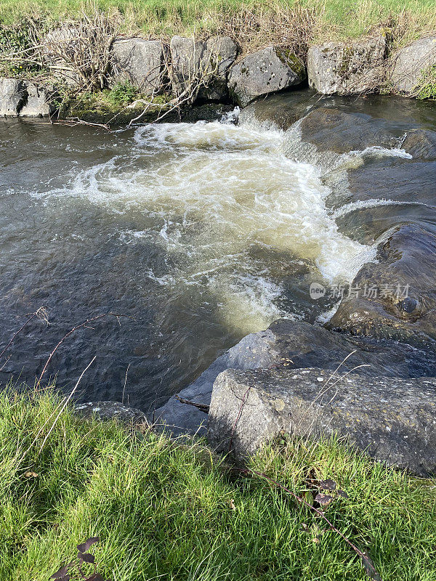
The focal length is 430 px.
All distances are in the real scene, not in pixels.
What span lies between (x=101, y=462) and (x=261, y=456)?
0.93 metres

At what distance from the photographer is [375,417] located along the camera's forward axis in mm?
2727

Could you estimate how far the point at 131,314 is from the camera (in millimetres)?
5523

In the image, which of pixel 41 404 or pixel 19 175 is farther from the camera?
pixel 19 175

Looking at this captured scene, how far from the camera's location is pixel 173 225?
7.27 meters

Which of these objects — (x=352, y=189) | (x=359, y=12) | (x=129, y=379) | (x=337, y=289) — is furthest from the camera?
(x=359, y=12)

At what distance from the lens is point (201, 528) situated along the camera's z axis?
86.9 inches

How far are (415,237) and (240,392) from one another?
400cm

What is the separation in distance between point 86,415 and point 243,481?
4.41 feet

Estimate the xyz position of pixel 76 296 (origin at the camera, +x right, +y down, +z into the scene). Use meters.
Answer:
(-1.89, 0.08, 5.82)

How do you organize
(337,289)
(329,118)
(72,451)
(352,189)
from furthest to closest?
(329,118)
(352,189)
(337,289)
(72,451)

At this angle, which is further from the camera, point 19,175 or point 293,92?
point 293,92

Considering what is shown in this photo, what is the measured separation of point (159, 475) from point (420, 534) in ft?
4.51

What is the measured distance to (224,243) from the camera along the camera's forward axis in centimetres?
680

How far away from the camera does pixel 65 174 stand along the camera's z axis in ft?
29.6

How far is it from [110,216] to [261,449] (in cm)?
580

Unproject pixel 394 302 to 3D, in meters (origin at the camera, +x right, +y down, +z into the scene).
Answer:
(1.93, 0.13, 4.76)

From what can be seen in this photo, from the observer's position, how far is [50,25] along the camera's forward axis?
12.4 meters

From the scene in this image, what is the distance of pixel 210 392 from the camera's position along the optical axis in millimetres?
4012

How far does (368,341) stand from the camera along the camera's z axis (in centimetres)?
436

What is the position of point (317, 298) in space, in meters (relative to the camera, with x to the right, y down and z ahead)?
(1.32, 0.11, 5.73)

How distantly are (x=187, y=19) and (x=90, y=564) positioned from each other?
47.0ft
